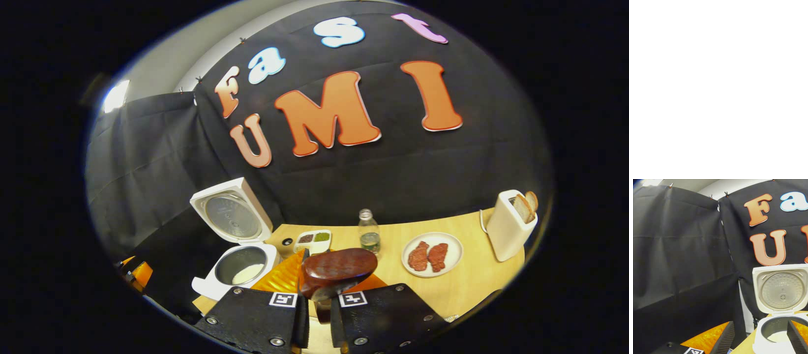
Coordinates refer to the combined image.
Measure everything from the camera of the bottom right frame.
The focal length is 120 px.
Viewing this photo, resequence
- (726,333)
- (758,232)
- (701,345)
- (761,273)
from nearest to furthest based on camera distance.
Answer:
(701,345) → (726,333) → (761,273) → (758,232)

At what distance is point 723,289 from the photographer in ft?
3.146

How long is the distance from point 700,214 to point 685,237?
37.3 cm

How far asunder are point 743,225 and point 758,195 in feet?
1.271

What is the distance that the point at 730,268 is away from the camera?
1107 millimetres

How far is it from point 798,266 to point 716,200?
4.398 feet

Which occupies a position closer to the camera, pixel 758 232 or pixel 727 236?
pixel 758 232

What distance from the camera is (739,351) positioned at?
396mm

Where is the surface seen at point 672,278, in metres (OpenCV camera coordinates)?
(-0.288, 0.069, 0.618)

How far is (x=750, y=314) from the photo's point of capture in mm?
1168

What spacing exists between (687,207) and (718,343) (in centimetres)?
105.5

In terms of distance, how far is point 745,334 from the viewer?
3.958ft

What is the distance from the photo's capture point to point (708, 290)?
82.5 cm

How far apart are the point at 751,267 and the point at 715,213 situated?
802mm

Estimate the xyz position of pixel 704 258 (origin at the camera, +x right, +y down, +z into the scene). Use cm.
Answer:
(-12.9, -6.9, 86.6)

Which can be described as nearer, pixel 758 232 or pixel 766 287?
pixel 766 287

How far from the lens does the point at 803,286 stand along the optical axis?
1.168 feet

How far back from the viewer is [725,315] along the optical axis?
94.9cm

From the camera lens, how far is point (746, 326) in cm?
126.4

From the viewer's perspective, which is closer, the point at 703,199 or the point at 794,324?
the point at 794,324

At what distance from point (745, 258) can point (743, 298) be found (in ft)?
1.637

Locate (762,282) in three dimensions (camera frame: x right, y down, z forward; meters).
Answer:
(0.170, 0.073, 0.433)

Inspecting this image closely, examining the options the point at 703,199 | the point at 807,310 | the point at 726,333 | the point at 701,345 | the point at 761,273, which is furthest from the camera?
the point at 703,199
